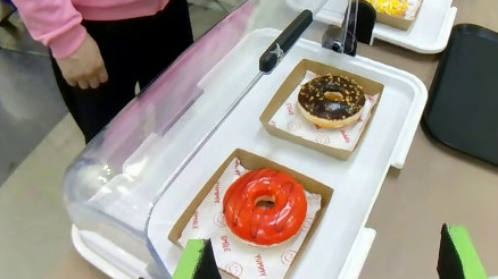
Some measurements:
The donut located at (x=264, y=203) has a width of 9.1 cm.
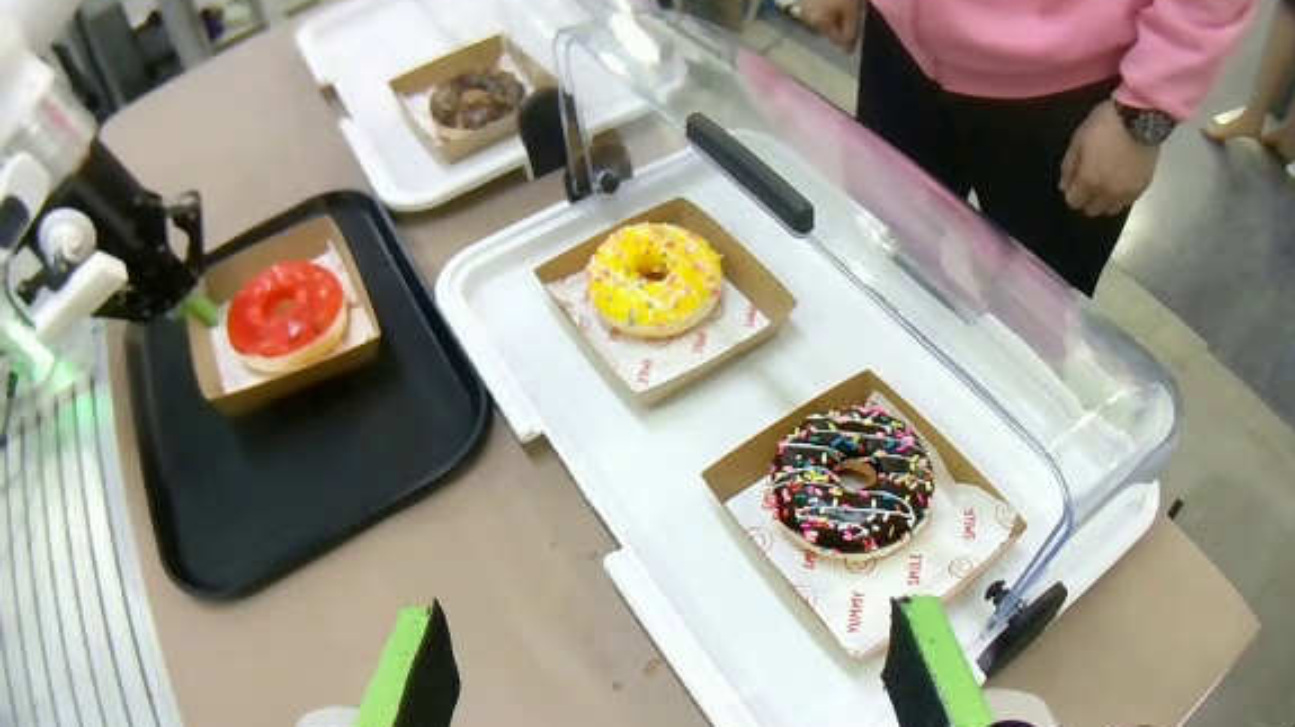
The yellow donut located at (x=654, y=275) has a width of 8.9 cm.
